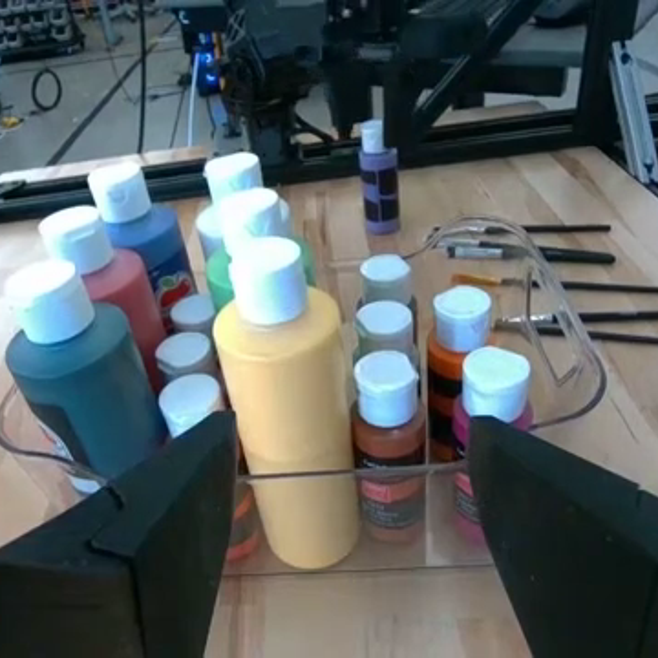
[request] Gripper aimed at the small purple bottle seen at x=377, y=158, within 4 centimeters?
[reply] Nope.
[request] Relative to the hand, does the tall yellow bottle seen at x=276, y=328 fall on the left or right?
[reply] Left.
[request] Along the gripper's axis, how far is the small purple bottle seen at x=377, y=158 ahead of the jaws?
[reply] 44.2 centimeters.
[request] Distance from the jaw tips to the tall yellow bottle seen at x=276, y=328 along the approach axis?
[reply] 10.6 centimeters.
